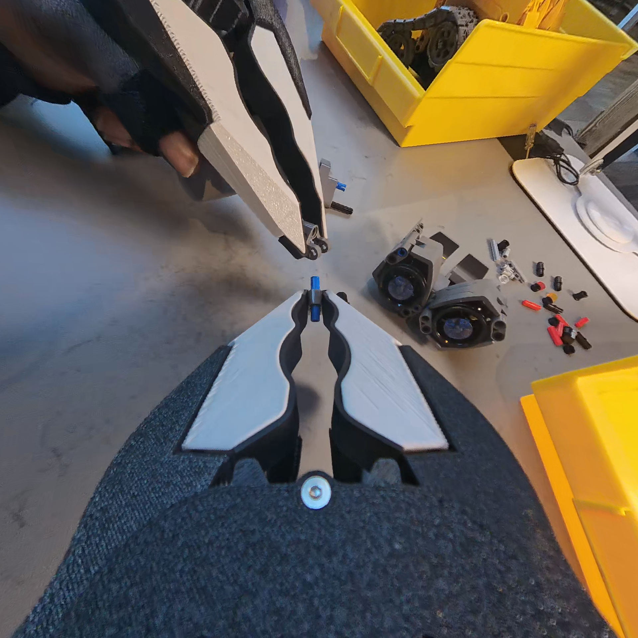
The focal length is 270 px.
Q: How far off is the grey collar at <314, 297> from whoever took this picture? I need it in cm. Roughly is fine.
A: approximately 13 centimeters
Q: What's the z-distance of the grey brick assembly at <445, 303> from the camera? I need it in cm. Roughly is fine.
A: approximately 17 centimeters
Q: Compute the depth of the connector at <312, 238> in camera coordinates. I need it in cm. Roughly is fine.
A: approximately 14 centimeters
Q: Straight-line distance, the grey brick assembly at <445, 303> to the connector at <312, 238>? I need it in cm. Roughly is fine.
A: approximately 9 centimeters
